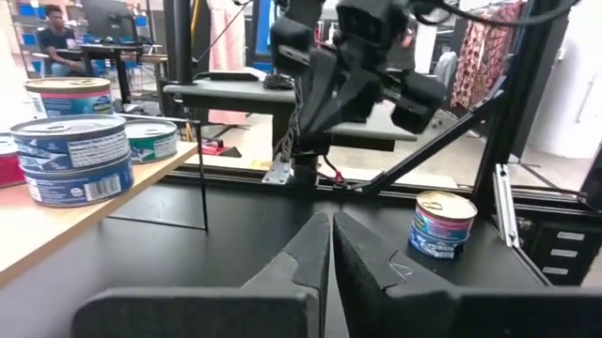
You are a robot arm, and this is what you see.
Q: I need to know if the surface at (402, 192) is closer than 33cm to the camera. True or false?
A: False.
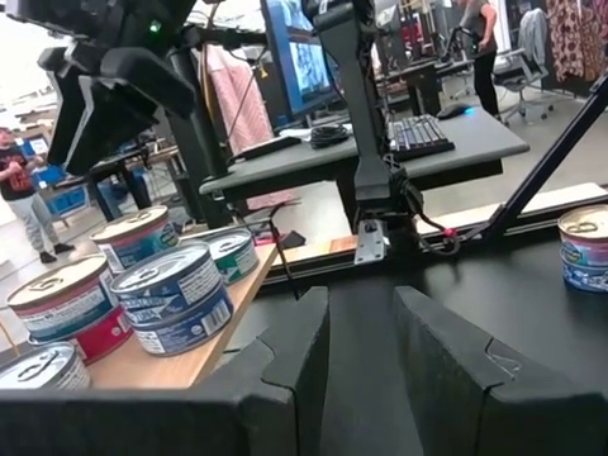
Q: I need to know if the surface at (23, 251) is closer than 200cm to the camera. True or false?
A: False.
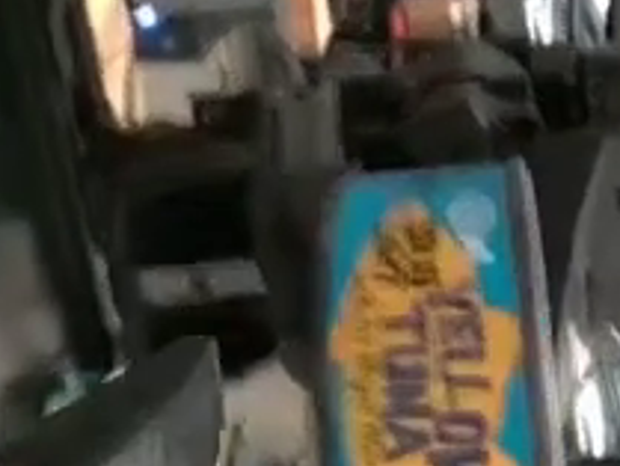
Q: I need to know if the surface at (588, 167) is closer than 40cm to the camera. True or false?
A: True.
